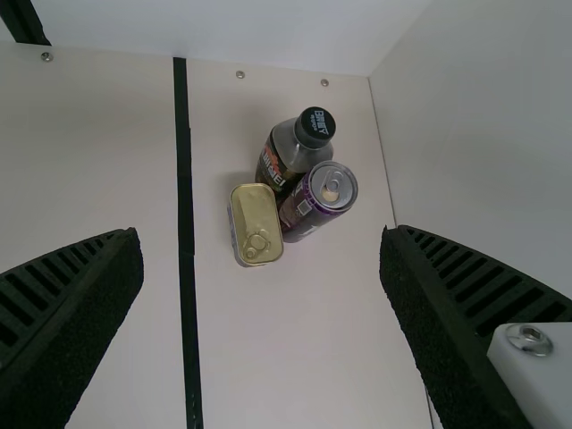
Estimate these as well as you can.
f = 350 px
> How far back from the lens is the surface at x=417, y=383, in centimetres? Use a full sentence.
The estimated depth of the surface at x=417, y=383 from the camera is 48.0 centimetres.
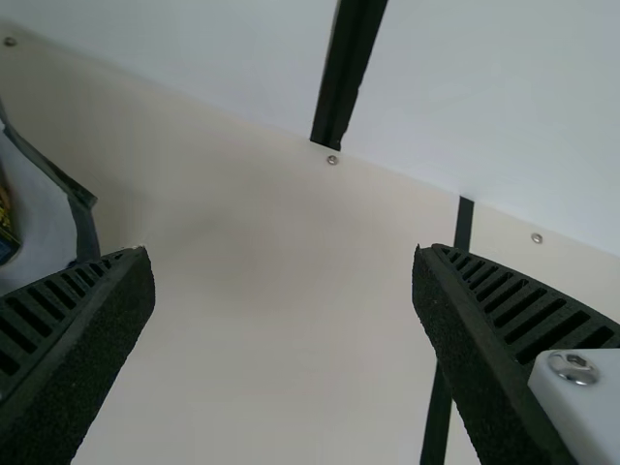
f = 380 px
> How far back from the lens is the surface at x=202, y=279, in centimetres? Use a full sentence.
The estimated depth of the surface at x=202, y=279 from the camera is 34.8 centimetres.
